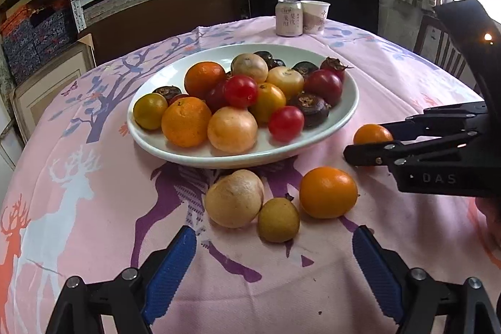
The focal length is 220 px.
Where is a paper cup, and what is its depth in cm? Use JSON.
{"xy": [314, 9], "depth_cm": 41.7}
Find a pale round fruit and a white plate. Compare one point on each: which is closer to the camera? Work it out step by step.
Pale round fruit: pixel (232, 130), depth ≈ 16.8 cm
White plate: pixel (290, 56), depth ≈ 29.9 cm
Compare the depths: 16.8 < 29.9
Closer: pale round fruit
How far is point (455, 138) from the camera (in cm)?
10.5
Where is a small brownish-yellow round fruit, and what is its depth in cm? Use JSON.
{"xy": [149, 108], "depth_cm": 18.4}
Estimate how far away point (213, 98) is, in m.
0.195
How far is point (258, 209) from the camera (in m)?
0.137
